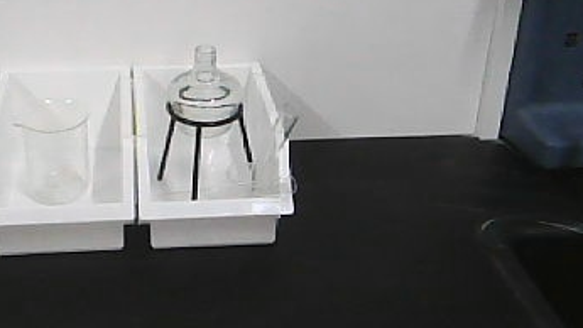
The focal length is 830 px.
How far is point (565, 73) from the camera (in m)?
1.032
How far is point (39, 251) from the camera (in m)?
0.846
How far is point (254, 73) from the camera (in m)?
1.003
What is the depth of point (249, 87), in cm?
100.2
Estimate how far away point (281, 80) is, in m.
1.028
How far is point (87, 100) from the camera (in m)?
1.004
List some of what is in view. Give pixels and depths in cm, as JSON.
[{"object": "round glass flask", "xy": [201, 102], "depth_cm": 87.3}, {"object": "blue-grey pegboard drying rack", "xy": [577, 98], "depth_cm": 104.9}, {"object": "black wire tripod stand", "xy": [198, 125], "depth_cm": 86.6}, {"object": "small glass beaker right bin", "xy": [271, 153], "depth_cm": 84.1}]
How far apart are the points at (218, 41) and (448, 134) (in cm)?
33.2
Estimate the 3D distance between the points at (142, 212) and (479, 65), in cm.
48.8
